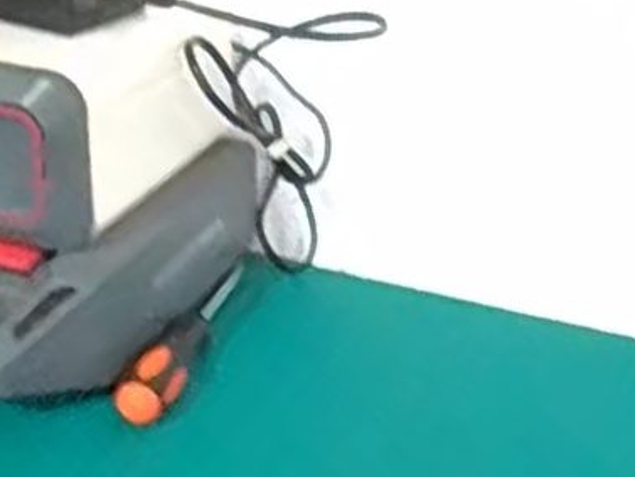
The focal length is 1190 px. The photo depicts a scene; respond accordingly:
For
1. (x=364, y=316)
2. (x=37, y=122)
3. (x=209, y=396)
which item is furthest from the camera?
(x=364, y=316)

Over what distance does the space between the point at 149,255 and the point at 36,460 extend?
122mm

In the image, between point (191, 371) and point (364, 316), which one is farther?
point (364, 316)

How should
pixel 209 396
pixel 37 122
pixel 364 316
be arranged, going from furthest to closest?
1. pixel 364 316
2. pixel 209 396
3. pixel 37 122

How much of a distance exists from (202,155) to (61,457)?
211 millimetres

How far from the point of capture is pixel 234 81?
0.711 m

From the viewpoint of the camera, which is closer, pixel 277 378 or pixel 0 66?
pixel 0 66

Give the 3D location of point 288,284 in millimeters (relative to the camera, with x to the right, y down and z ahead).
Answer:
(-18, 29, 750)

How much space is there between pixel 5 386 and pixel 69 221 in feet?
0.291

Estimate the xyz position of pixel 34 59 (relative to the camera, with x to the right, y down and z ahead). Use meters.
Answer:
(-0.140, -0.088, 0.600)

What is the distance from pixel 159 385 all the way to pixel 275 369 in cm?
9.0

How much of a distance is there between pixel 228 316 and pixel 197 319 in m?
0.037

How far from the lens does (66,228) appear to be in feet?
1.993

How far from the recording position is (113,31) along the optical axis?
643mm

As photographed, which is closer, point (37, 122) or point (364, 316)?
point (37, 122)

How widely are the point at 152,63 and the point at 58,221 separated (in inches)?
4.09

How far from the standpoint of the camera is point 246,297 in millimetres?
734

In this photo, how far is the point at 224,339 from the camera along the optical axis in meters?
0.693

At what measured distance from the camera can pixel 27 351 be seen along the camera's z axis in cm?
59.0

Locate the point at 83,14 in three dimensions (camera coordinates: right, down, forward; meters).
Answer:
(-0.125, -0.119, 0.647)

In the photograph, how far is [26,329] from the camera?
0.588 metres

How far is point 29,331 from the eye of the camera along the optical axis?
58.8 centimetres

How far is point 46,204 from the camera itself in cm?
60.1
